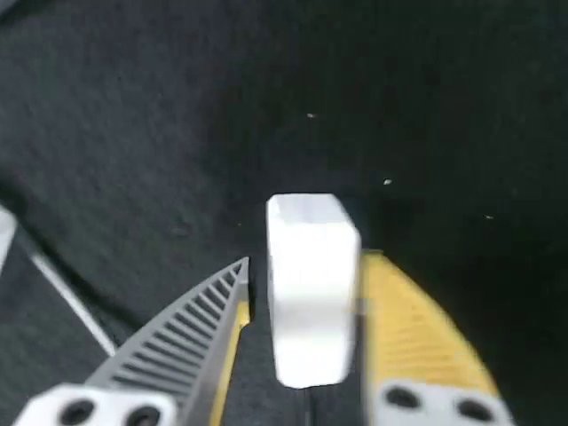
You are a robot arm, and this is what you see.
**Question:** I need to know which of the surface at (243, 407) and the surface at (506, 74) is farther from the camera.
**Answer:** the surface at (243, 407)

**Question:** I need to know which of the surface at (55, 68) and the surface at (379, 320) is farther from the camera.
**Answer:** the surface at (55, 68)

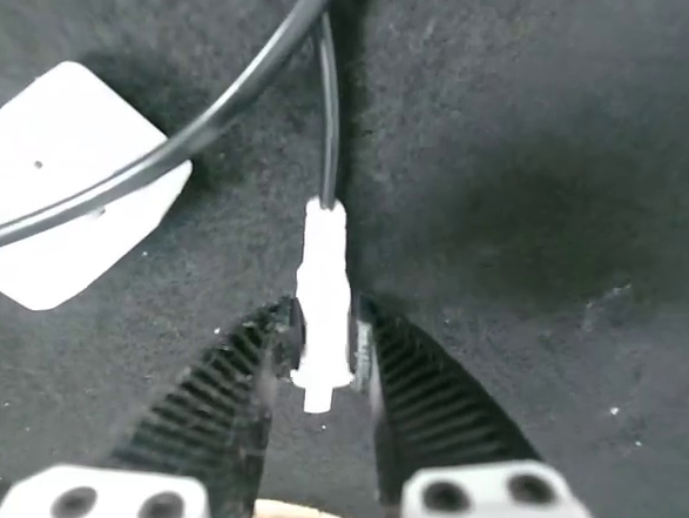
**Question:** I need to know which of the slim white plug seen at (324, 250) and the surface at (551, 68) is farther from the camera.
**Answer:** the slim white plug seen at (324, 250)

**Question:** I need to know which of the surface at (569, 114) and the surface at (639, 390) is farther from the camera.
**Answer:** the surface at (639, 390)

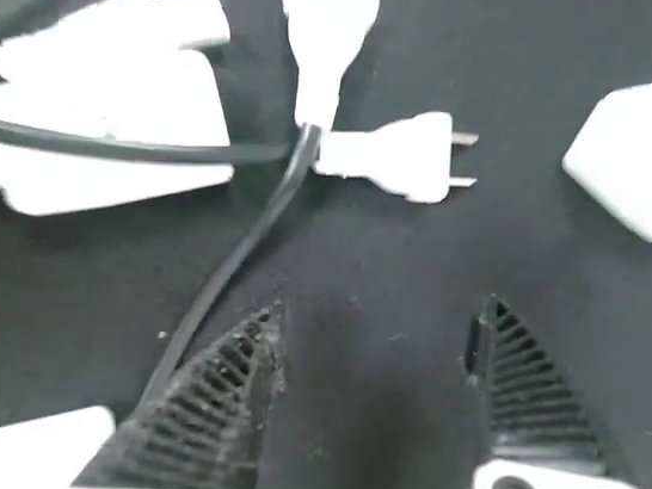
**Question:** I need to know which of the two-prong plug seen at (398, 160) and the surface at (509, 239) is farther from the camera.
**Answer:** the surface at (509, 239)

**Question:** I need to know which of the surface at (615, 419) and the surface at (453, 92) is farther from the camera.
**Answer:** the surface at (615, 419)

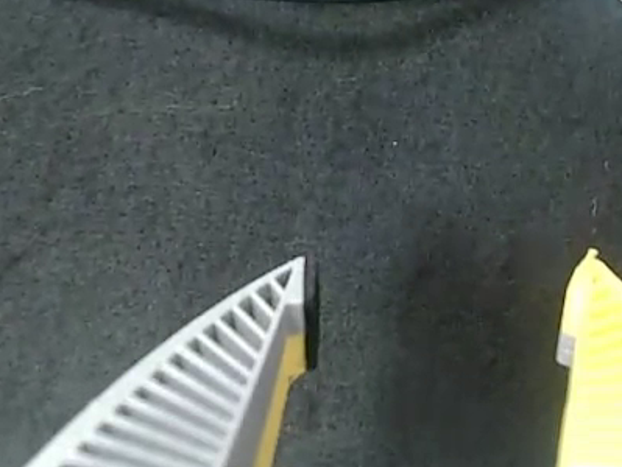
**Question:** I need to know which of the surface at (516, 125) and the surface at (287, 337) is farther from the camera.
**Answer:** the surface at (516, 125)

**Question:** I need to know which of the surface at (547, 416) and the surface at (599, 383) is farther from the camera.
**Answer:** the surface at (547, 416)

